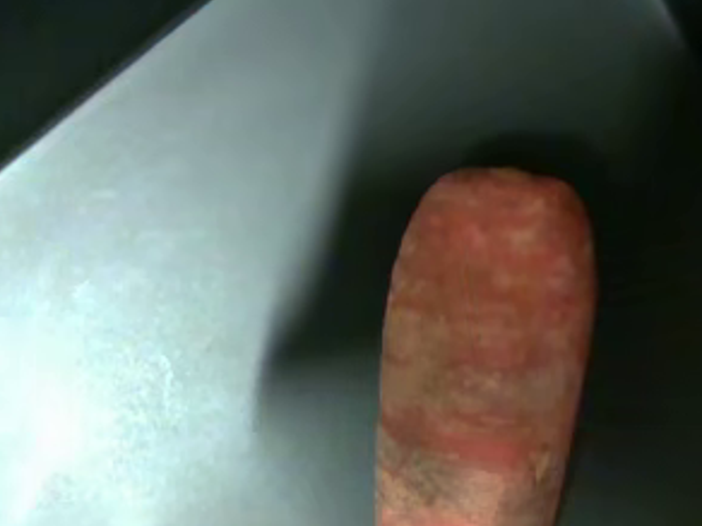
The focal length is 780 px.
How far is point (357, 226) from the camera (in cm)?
11.8
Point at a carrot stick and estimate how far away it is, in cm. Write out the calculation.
Position in the image: (489, 311)
Edges: (378, 455), (561, 481)
Size in pixels = sqrt((561 - 378)^2 + (481 - 455)^2) = 185 px
Real size: about 2.4 cm
Depth = focal length * real size / size in pixels = 780 * 2.4 / 185 = 10.1 cm
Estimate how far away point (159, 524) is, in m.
0.136
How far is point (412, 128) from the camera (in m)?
0.113
